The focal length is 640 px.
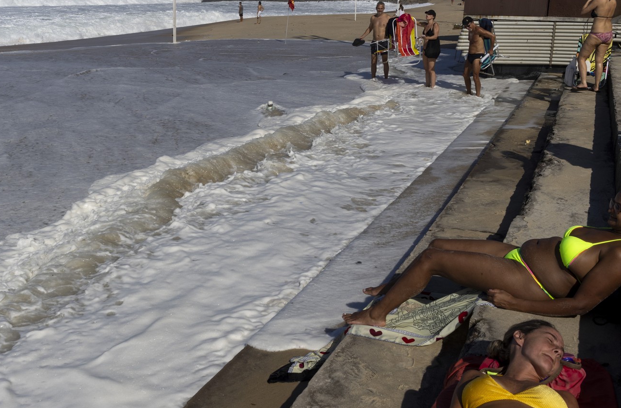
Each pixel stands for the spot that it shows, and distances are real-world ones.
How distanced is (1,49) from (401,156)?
61.6 ft

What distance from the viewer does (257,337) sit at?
383 cm

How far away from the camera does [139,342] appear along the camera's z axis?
393cm

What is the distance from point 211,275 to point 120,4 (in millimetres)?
75121

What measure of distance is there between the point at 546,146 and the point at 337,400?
4.68m

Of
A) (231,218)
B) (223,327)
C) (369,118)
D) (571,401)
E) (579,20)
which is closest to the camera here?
(571,401)

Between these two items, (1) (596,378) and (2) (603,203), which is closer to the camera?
(1) (596,378)

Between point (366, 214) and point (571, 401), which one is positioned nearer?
point (571, 401)

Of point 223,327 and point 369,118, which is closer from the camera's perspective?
point 223,327

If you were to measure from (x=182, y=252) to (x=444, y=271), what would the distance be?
8.40 feet

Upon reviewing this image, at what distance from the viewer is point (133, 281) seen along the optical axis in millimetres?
4735

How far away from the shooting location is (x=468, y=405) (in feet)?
7.68

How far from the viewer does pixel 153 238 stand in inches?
218

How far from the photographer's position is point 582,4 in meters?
14.3

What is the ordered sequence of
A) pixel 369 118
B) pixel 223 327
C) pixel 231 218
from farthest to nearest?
pixel 369 118 > pixel 231 218 > pixel 223 327

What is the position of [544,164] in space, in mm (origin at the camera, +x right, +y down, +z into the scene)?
(2140, -358, 5821)

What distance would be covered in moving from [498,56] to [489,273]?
1231cm

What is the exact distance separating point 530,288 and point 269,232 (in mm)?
2845

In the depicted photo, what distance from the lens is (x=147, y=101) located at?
11403 millimetres

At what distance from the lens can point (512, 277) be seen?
10.6 ft

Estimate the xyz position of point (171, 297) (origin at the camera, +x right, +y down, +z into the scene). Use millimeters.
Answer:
(-960, 646, 4495)

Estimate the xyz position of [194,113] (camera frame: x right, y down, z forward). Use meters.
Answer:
(-1.88, -1.47, 10.60)

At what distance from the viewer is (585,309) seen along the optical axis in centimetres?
302
